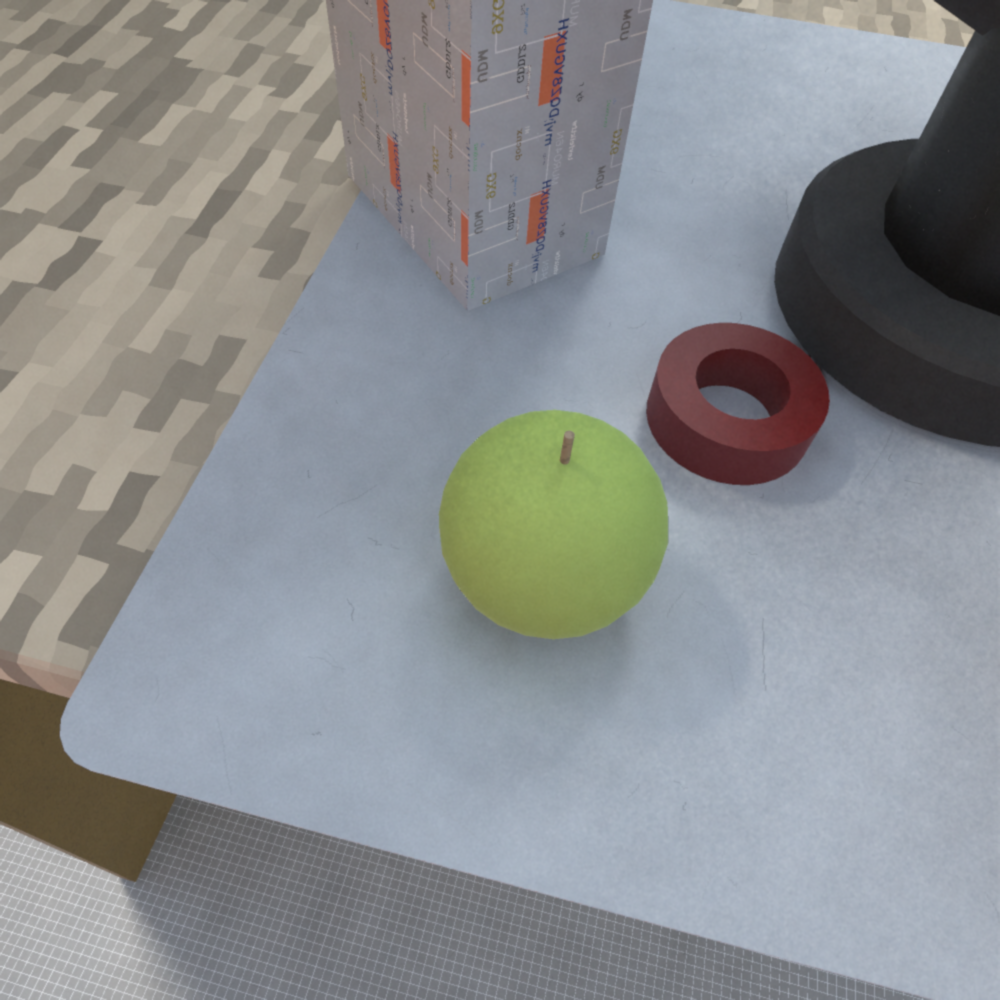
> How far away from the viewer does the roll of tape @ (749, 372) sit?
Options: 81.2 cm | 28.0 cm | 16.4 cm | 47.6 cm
28.0 cm
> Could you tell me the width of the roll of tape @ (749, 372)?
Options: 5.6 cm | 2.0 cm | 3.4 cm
5.6 cm
